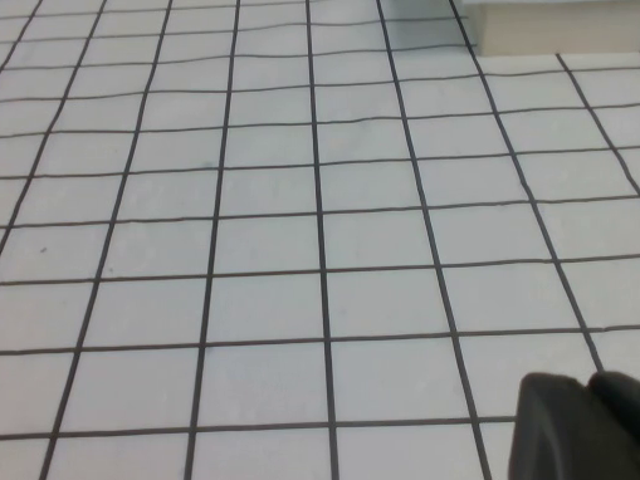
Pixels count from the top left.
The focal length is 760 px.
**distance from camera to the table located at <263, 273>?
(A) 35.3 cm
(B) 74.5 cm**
A

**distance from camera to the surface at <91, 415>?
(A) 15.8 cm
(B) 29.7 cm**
B

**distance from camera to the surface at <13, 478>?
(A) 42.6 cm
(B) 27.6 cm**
B

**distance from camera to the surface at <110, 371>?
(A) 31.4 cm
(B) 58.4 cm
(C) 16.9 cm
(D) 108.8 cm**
A

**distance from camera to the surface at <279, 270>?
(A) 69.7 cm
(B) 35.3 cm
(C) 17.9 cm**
B

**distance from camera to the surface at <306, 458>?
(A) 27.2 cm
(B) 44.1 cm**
A

